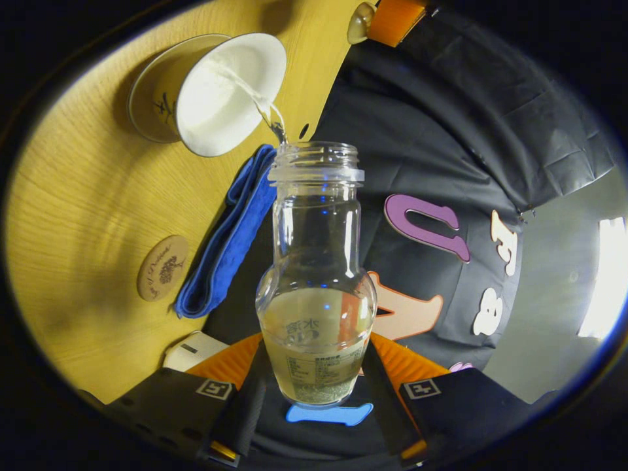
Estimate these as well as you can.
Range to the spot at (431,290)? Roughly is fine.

56cm

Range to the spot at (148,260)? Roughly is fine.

18cm

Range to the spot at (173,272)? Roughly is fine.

25cm

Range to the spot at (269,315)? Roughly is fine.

9cm

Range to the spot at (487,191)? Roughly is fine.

67cm

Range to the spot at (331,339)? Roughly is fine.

8cm

